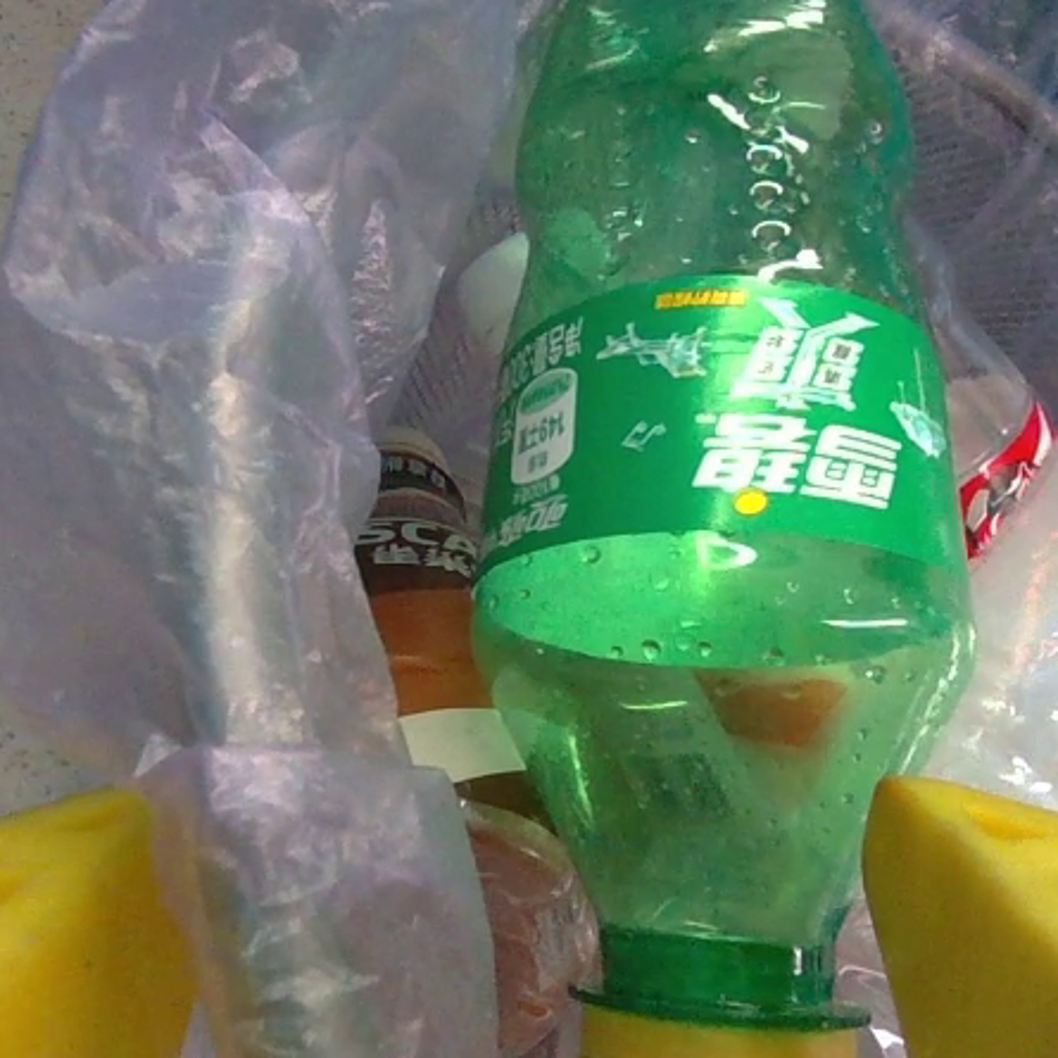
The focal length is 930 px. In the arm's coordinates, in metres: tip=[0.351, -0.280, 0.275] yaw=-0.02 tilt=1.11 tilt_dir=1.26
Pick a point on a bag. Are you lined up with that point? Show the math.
Bag: pixel (222, 393)
Spot straight below the gripper: (131, 977)
Error right in the picture: about -0.041 m (as if seen from straight overhead; perspective puts the point's pixel right of the landing spot)
Error up in the picture: about 0.031 m
Picture right, in the arm's axes = (cos(yaw), sin(yaw)) = (cos(-0.02), sin(-0.02)) = (1.000, -0.020)
Picture up, in the arm's axes = (-sin(yaw), cos(yaw)) = (0.020, 1.000)
Move = error right * picture right + error up * picture up = -0.041 * (1.000, -0.020) + 0.031 * (0.020, 1.000) = (-0.040, 0.032) m
Goal = tip + move = (0.351, -0.280) + (-0.040, 0.032) = (0.311, -0.248) m
Distance to move = sqrt((-0.040)^2 + 0.032^2) = 0.051 m
Lined up (within 0.02 m)? 0.051 >= 0.02, so no
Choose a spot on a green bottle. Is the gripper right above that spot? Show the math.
Green bottle: pixel (721, 488)
Spot straight below the gripper: (131, 977)
Error right in the picture: about 0.009 m
Error up in the picture: about 0.031 m
Picture right, in the arm's axes = (cos(yaw), sin(yaw)) = (cos(-0.02), sin(-0.02)) = (1.000, -0.020)
Picture up, in the arm's axes = (-sin(yaw), cos(yaw)) = (0.020, 1.000)
Move = error right * picture right + error up * picture up = 0.009 * (1.000, -0.020) + 0.031 * (0.020, 1.000) = (0.010, 0.031) m
Goal = tip + move = (0.351, -0.280) + (0.010, 0.031) = (0.361, -0.249) m
Distance to move = sqrt(0.010^2 + 0.031^2) = 0.033 m
Lined up (within 0.02 m)? 0.033 >= 0.02, so no
